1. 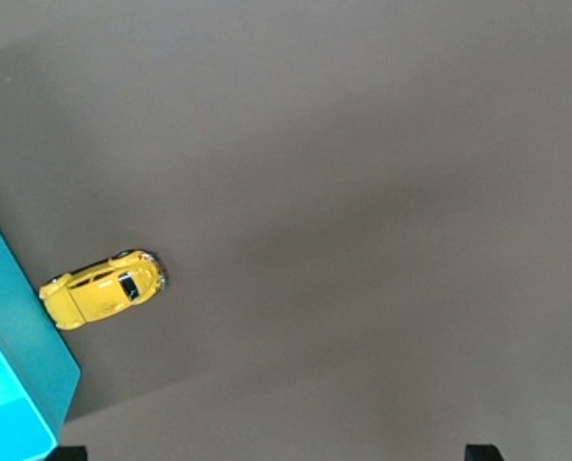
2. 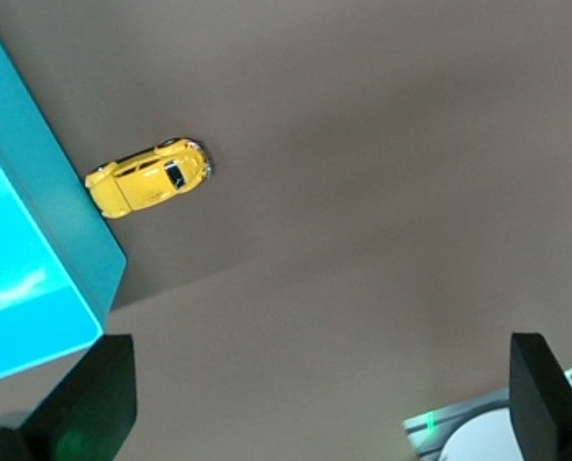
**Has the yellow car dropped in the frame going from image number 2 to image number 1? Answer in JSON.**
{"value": "yes"}

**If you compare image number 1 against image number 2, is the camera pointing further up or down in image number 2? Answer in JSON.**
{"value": "down"}

